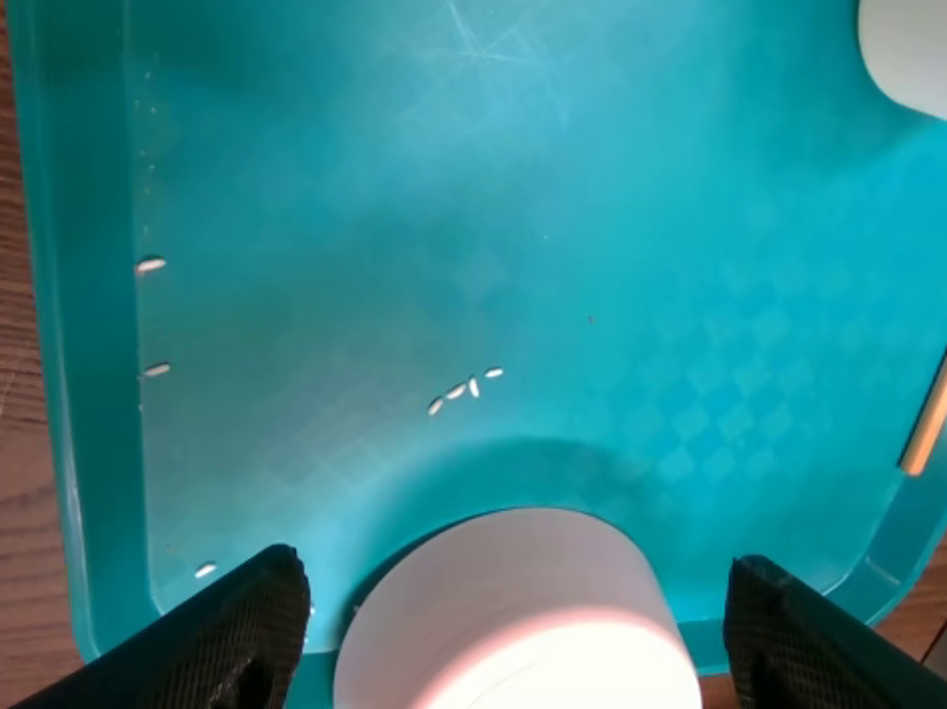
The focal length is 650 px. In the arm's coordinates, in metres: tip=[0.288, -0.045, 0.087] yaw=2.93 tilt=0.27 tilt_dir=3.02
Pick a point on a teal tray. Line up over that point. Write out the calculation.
Teal tray: pixel (593, 189)
Going straight down, the gripper lands at: (425, 333)
Offset right in the picture ≈ 0.046 m
Offset up in the picture ≈ 0.038 m
Picture right, in the arm's axes = (cos(yaw), sin(yaw)) = (cos(2.93), sin(2.93)) = (-0.978, 0.210)
Picture up, in the arm's axes = (-sin(yaw), cos(yaw)) = (-0.210, -0.978)
Move = offset right × picture right + offset up × picture up = 0.046 × (-0.978, 0.210) + 0.038 × (-0.210, -0.978) = (-0.053, -0.028) m
Goal = tip + move = (0.288, -0.045) + (-0.053, -0.028) = (0.235, -0.073) m
Length of the move = √((-0.053)² + (-0.028)²) = 0.060 m
Already lined up (within 0.02 m)? 0.060 ≥ 0.02, so no
